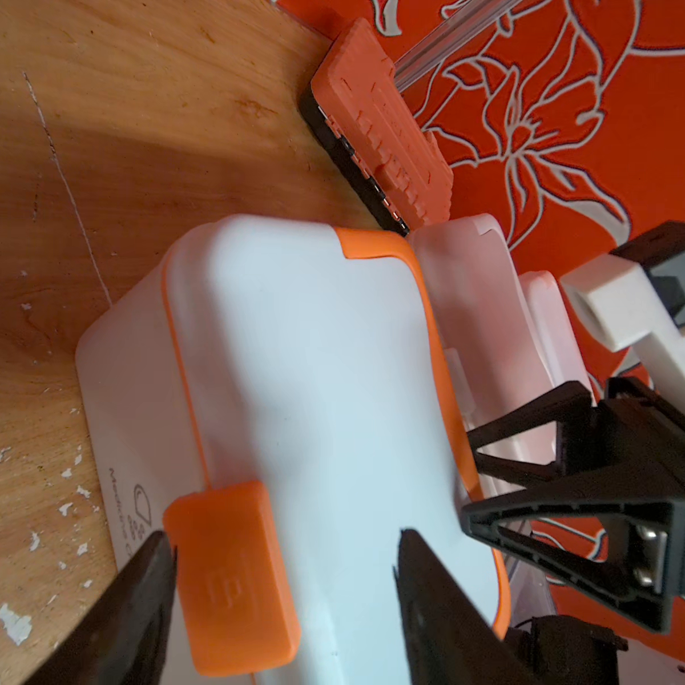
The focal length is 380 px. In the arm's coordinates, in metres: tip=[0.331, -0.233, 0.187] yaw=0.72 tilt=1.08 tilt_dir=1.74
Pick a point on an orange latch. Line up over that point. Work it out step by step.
Orange latch: pixel (233, 570)
Where the gripper would land: (254, 544)
Offset right in the picture ≈ -0.003 m
Offset up in the picture ≈ -0.007 m
Picture right, in the arm's axes = (cos(yaw), sin(yaw)) = (cos(0.72), sin(0.72)) = (0.752, 0.659)
Picture up, in the arm's axes = (-sin(yaw), cos(yaw)) = (-0.659, 0.752)
Move = offset right × picture right + offset up × picture up = -0.003 × (0.752, 0.659) + (-0.007) × (-0.659, 0.752) = (0.002, -0.007) m
New position = tip + move = (0.331, -0.233) + (0.002, -0.007) = (0.333, -0.240) m
Length of the move = √(0.002² + (-0.007)²) = 0.007 m
Lined up to begin with (within 0.02 m)? 0.007 < 0.02, so yes
